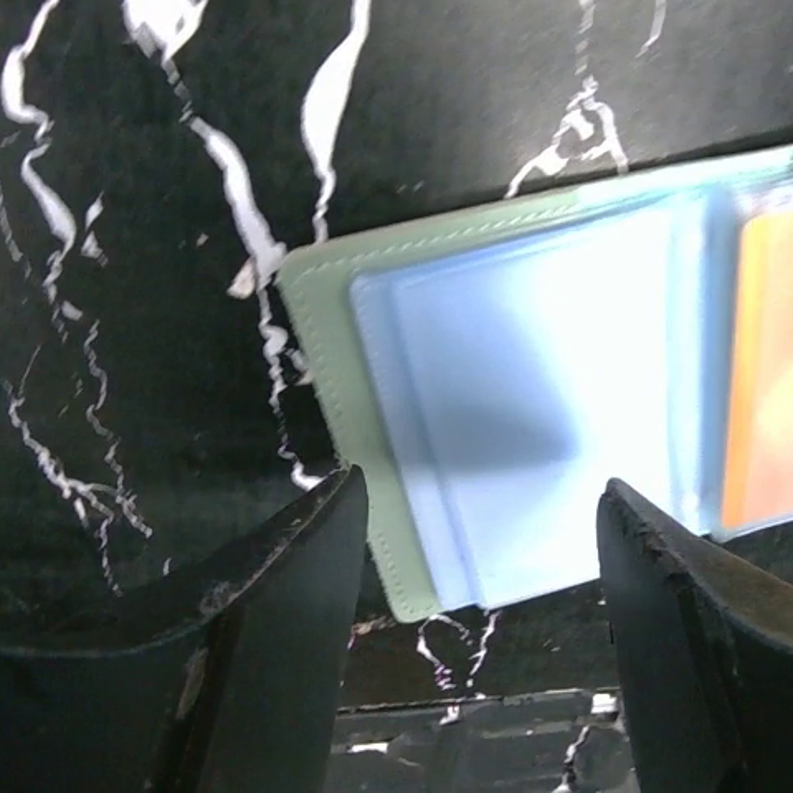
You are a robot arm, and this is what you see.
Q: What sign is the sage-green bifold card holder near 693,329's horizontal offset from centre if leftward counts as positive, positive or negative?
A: negative
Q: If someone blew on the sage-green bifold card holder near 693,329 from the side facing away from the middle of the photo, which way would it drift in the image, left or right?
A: left
